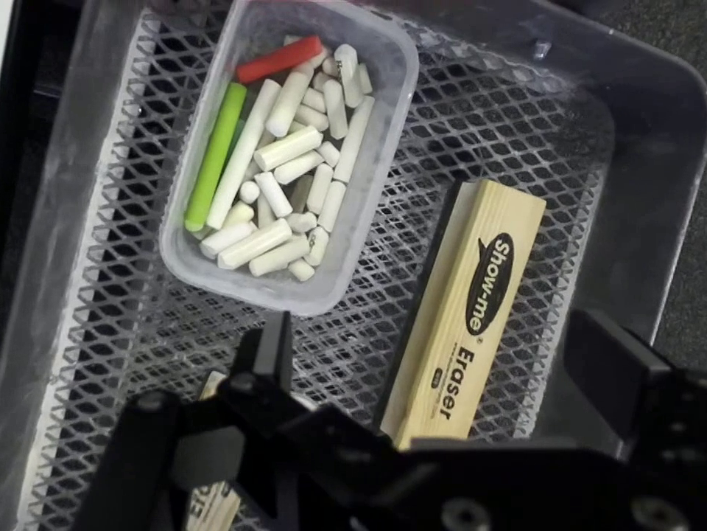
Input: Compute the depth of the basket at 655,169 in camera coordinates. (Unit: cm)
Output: roughly 28.6 centimetres
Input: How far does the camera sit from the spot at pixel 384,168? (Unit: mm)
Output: roughly 240 millimetres
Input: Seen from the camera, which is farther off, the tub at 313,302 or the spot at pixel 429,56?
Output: the spot at pixel 429,56
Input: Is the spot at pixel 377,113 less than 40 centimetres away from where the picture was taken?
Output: yes
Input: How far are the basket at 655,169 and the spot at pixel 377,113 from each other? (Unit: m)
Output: roughly 0.156 metres
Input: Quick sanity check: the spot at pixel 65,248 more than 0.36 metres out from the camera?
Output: no
